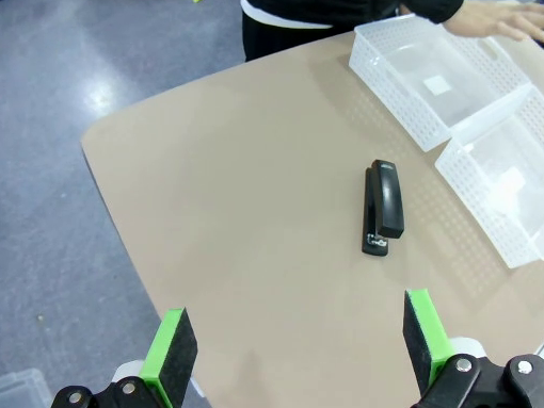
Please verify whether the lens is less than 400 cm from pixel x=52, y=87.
Yep.
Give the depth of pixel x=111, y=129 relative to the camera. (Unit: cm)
48
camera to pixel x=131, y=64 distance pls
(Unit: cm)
170
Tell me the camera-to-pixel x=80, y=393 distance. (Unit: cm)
9
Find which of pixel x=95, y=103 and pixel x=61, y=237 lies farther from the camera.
pixel x=95, y=103
